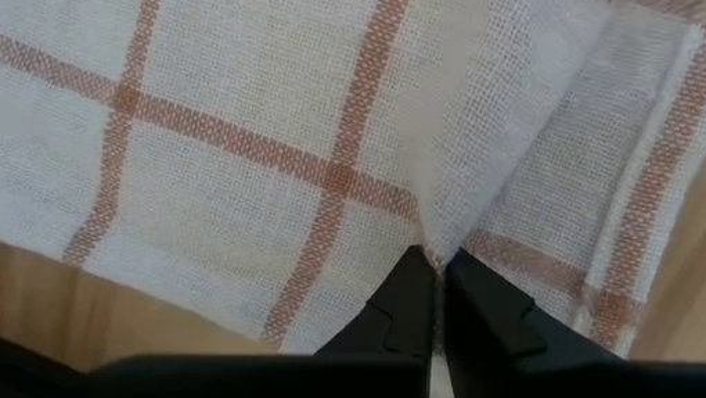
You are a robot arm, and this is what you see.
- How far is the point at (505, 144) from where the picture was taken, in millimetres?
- 94 millimetres
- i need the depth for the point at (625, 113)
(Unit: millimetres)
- 94 millimetres
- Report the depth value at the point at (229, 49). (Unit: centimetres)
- 11.3 centimetres
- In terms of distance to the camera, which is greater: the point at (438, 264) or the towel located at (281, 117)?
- the towel located at (281, 117)
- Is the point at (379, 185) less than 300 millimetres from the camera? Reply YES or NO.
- YES
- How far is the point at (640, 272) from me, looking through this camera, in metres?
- 0.098 metres
